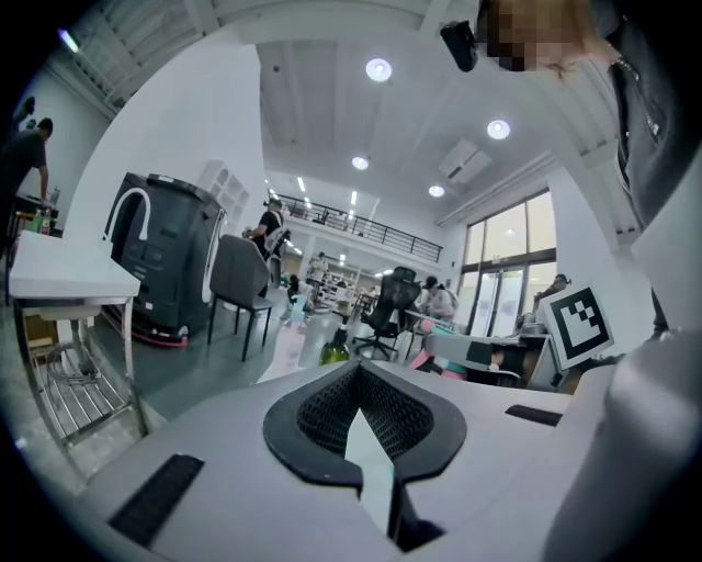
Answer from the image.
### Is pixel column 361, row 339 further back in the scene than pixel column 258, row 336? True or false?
True

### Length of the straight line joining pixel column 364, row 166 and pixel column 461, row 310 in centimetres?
It comes to 563 centimeters.

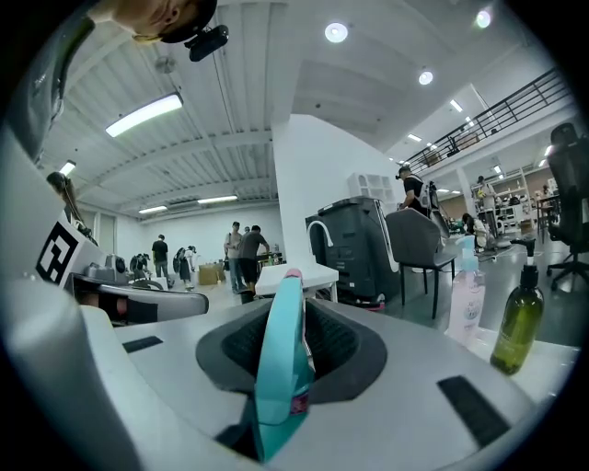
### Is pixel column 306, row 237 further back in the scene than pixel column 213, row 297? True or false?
False

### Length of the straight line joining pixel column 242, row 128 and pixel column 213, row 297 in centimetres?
It comes to 337 centimeters.

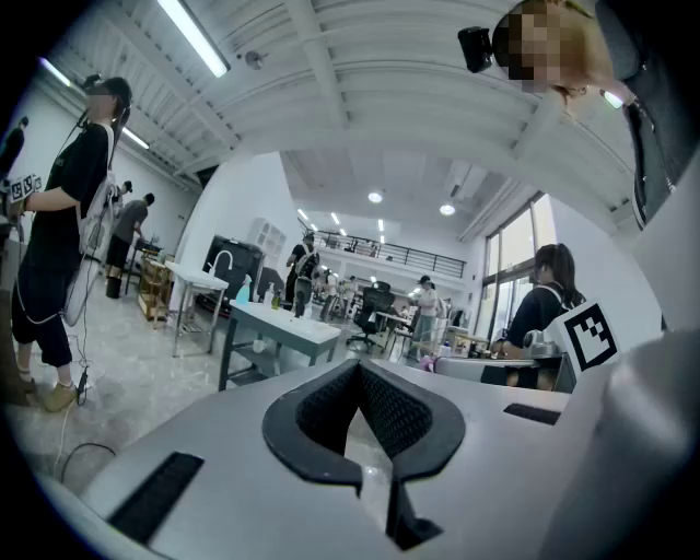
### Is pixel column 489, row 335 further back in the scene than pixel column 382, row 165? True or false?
False

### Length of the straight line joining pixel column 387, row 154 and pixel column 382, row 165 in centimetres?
It comes to 57 centimeters.

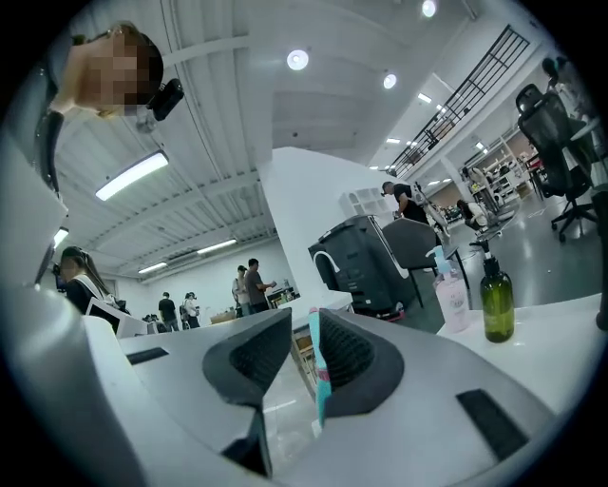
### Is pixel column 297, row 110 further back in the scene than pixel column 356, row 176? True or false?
True

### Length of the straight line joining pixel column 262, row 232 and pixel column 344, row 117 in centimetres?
It comes to 548 centimeters.

